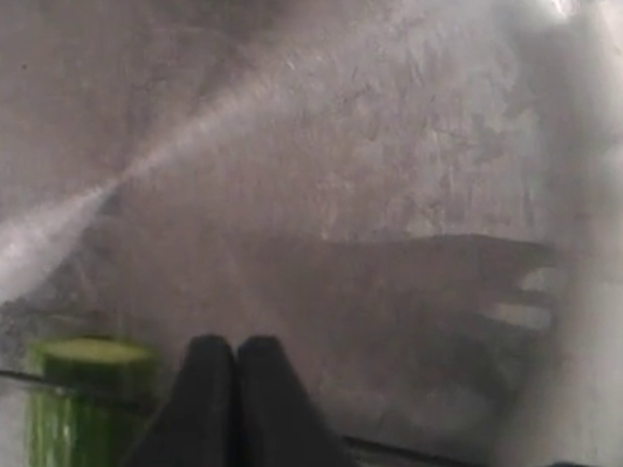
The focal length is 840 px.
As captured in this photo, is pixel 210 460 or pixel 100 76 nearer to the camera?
pixel 210 460

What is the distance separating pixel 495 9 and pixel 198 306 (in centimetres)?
10.7

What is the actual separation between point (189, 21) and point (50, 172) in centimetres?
4.9

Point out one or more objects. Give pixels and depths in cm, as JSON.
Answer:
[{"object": "vegetable", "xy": [74, 445], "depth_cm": 15.9}]

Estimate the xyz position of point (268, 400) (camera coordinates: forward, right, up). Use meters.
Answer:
(0.097, -0.005, -0.019)

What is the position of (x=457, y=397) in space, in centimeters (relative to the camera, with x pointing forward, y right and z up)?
(20.2, 3.3, -3.7)

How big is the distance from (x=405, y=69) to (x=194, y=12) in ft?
0.18

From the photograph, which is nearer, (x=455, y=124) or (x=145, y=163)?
(x=145, y=163)

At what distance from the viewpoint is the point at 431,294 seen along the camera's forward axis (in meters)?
0.20

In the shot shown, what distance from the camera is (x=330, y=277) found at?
0.20 meters

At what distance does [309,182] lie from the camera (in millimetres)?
199

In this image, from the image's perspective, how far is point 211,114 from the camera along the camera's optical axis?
0.19m

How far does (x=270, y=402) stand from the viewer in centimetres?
9.7

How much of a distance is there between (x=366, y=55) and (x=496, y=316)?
7.0 cm

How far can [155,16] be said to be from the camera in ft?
0.63

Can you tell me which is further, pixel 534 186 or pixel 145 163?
pixel 534 186

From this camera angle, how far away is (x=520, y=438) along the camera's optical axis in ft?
0.67

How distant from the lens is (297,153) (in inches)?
7.83
